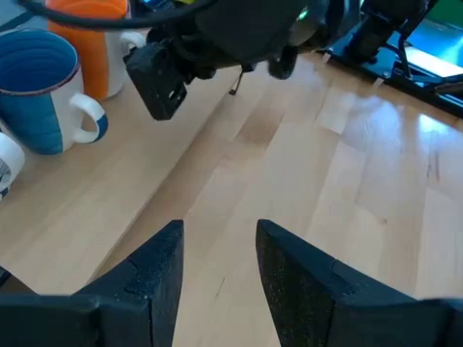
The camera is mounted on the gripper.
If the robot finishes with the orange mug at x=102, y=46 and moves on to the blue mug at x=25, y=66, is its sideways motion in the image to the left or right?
left

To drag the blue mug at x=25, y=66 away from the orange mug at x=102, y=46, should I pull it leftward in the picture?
yes

